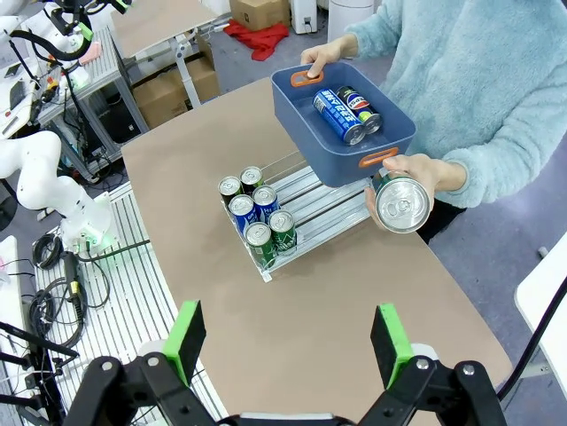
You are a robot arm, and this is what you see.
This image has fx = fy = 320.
Do you know how wide the green can at (259, 234) is? A rough figure will do. -> 5 centimetres
Estimate the distance that separates the ninth blue can at (337, 114) and the green can at (259, 234). A rough figure will do. -> 28 centimetres
